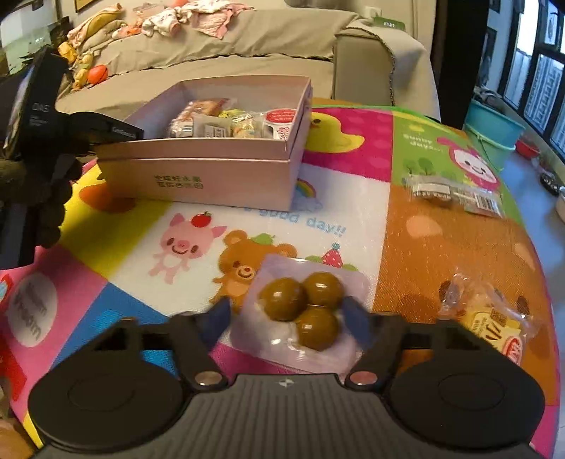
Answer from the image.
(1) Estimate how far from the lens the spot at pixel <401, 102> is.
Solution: 58.3 cm
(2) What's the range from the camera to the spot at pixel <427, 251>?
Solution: 19.1 cm
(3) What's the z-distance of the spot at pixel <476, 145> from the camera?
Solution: 98.7 cm
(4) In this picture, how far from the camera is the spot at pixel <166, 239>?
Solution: 20.6 cm
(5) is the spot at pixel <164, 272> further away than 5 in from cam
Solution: Yep
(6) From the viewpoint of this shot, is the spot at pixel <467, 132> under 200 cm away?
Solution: Yep
